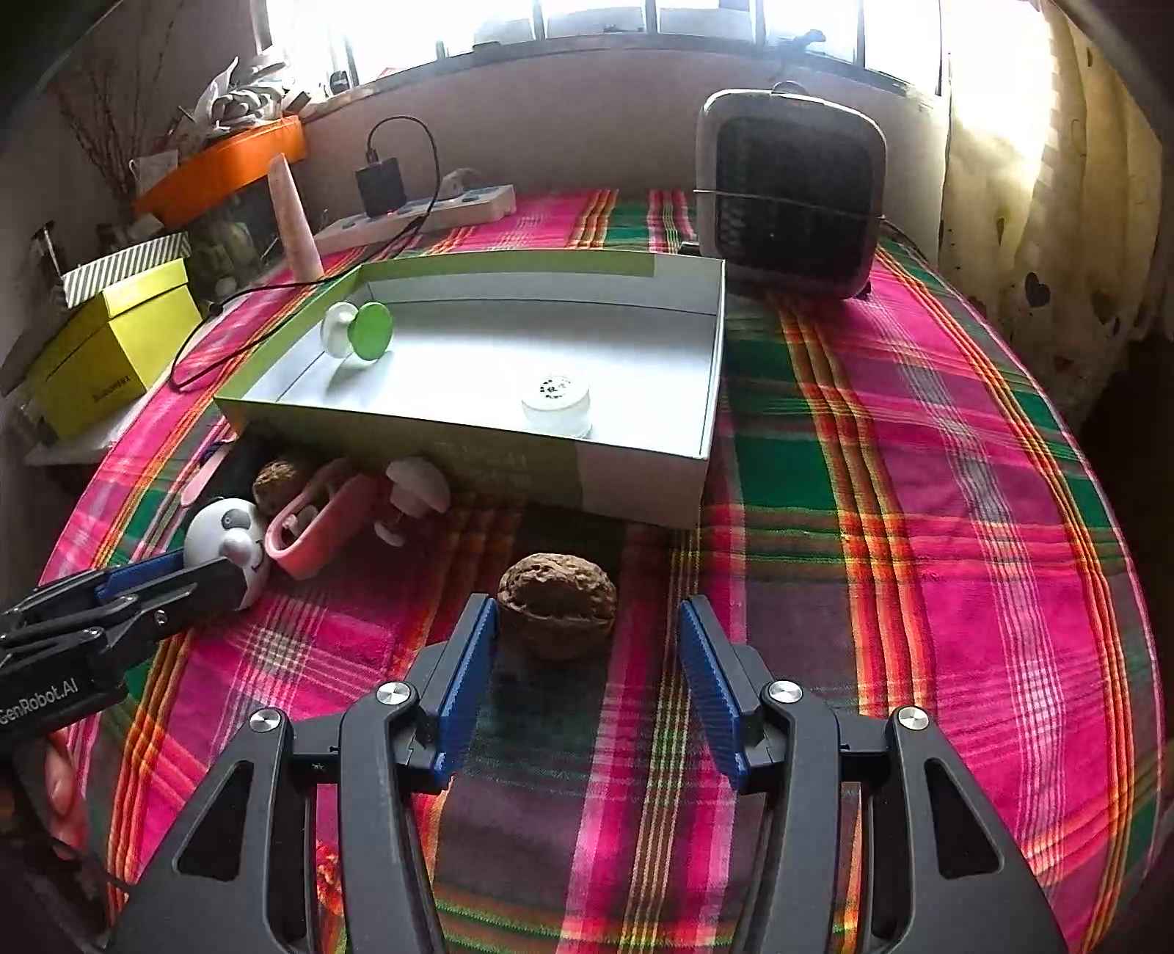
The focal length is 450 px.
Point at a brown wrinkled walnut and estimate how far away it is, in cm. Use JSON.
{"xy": [556, 601], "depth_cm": 11.1}
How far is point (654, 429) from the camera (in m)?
0.18
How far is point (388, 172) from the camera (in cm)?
38.4
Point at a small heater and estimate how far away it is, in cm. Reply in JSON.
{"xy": [789, 170], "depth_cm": 18.8}
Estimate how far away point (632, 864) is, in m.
0.09
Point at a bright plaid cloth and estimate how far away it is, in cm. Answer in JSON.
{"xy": [907, 531], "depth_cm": 13.7}
